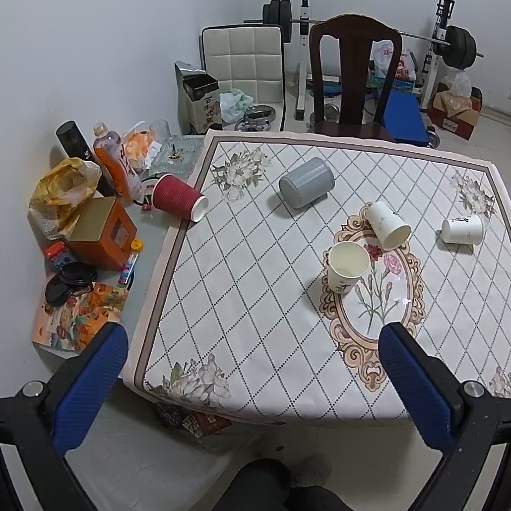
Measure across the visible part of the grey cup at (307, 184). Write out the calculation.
Real size ≈ 8.4 cm
Endpoints: (297, 167), (316, 200)
Size in the image = √((316 − 297)² + (200 − 167)²) = 38 px
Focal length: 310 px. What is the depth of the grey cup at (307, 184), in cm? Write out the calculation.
Distance from the camera = focal length × real size / size in the image = 310 × 8.4 / 38 = 68.5 cm
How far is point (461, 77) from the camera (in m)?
1.578
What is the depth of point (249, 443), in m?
0.653
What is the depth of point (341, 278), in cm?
49.5
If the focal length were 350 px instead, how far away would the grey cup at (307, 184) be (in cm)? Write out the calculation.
Distance from the camera = focal length × real size / size in the image = 350 × 8.4 / 38 = 77.4 cm
